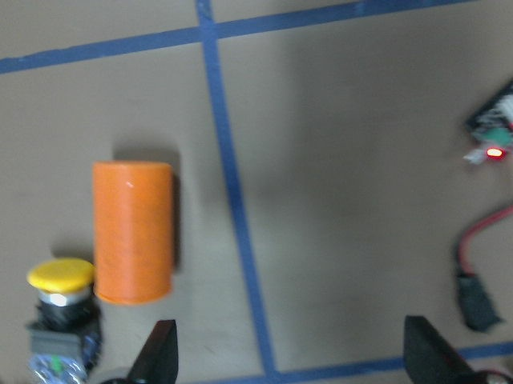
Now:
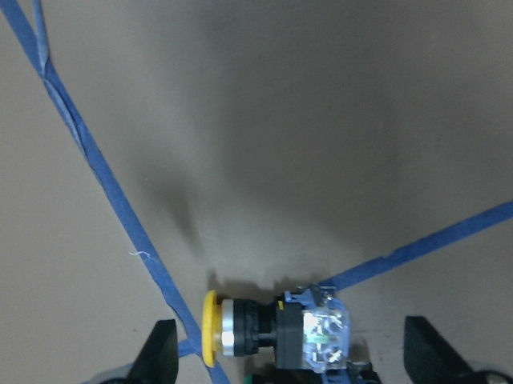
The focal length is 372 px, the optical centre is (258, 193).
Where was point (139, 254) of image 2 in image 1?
out of view
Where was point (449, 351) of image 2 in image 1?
on the gripper
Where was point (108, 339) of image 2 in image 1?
out of view
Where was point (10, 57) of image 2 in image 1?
out of view
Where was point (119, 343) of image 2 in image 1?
out of view
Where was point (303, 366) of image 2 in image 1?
out of view
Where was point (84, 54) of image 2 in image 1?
out of view
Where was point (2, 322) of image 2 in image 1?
out of view
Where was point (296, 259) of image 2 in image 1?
out of view
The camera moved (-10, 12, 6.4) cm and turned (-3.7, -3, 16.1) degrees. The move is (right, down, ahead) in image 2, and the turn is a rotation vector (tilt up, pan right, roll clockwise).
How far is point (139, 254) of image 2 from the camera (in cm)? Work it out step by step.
Match in image 1: out of view, so can't triangulate
Depth by eye ≈ 21.4 cm
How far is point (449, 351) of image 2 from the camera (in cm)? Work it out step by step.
Match in image 1: it moves with the camera, so can't triangulate
Depth by eye ≈ 11.6 cm
